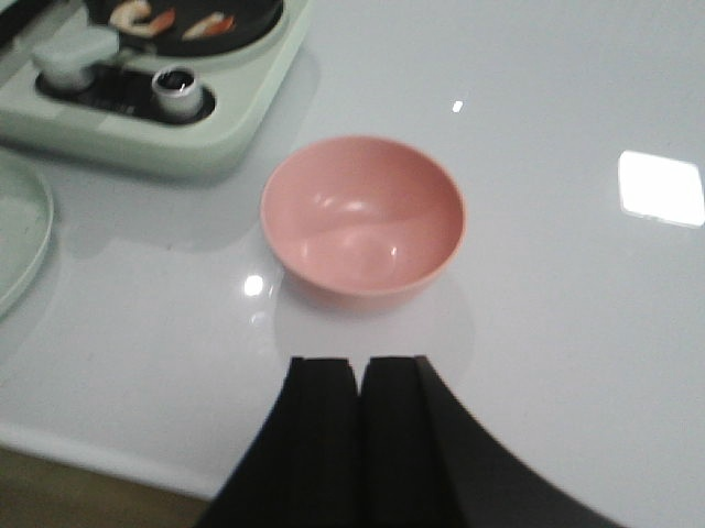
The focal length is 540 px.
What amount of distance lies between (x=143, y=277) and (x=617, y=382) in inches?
12.63

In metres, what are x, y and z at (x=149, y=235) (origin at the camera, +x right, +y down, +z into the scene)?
(-0.146, -0.011, 0.399)

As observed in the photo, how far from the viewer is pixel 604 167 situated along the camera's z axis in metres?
0.47

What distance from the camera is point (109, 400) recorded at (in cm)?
32.3

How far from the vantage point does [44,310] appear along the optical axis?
0.36 metres

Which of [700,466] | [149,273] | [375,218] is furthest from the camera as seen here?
[375,218]

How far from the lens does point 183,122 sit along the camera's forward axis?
38.6 cm

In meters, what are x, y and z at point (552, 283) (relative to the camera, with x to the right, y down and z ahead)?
(0.147, 0.023, 0.393)

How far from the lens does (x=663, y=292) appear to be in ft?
1.29

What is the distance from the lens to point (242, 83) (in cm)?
42.0

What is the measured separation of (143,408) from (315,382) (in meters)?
0.26

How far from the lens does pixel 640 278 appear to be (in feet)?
1.31

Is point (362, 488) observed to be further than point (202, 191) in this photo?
No

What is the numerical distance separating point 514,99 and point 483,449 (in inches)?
19.69

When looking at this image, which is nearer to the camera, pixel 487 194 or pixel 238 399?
pixel 238 399

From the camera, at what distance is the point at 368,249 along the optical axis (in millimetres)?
389

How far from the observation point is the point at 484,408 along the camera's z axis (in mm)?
332

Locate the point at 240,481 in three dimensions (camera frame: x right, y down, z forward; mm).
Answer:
(-15, 31, 74)

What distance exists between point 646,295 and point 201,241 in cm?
32.4

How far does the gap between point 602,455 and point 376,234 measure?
19.9cm

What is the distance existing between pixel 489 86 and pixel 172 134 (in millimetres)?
314

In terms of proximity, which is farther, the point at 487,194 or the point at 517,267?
the point at 487,194

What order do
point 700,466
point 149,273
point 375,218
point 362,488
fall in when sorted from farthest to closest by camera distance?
point 375,218
point 149,273
point 700,466
point 362,488
